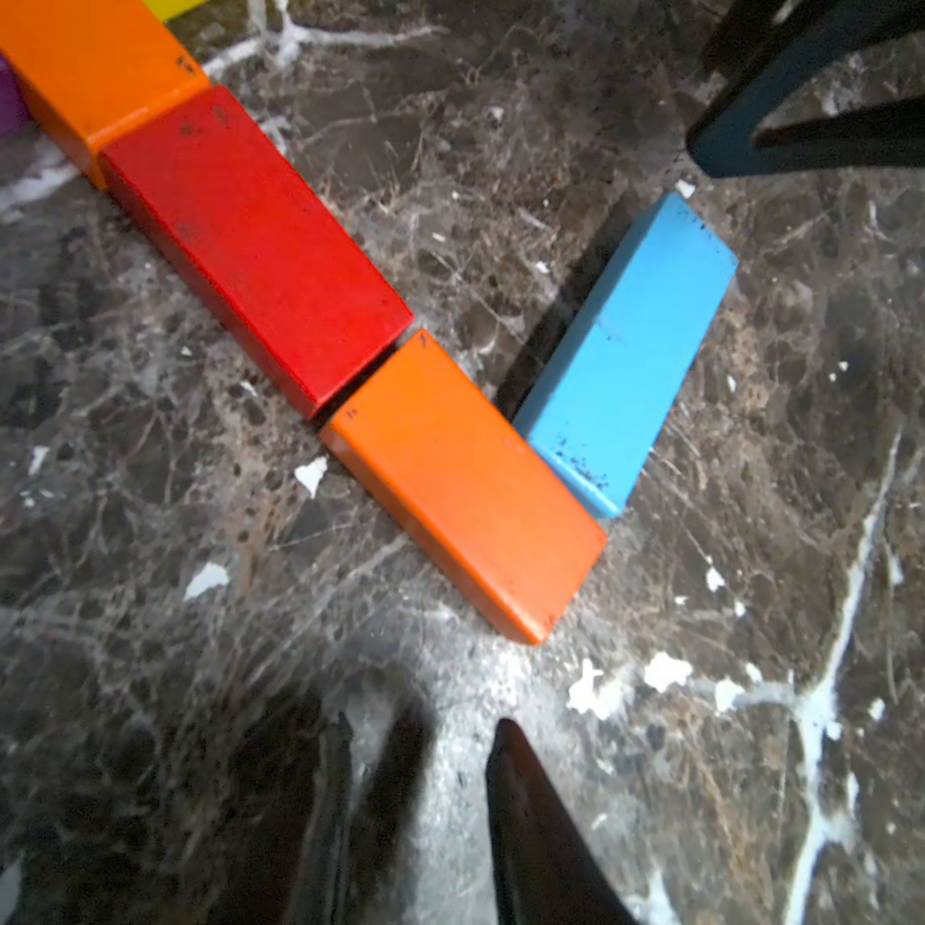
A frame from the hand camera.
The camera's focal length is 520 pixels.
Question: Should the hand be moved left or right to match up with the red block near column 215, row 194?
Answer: left

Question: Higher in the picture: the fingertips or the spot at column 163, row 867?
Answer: the fingertips

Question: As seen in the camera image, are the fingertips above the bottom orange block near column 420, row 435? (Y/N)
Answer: N

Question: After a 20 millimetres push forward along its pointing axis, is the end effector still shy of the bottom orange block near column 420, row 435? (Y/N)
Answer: Y

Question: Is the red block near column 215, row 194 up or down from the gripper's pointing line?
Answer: up

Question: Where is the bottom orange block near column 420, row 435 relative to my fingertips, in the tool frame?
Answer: 0.1 inches to the right, 1.7 inches up, 1.3 inches forward

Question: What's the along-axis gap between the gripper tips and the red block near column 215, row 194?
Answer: 1.9 inches

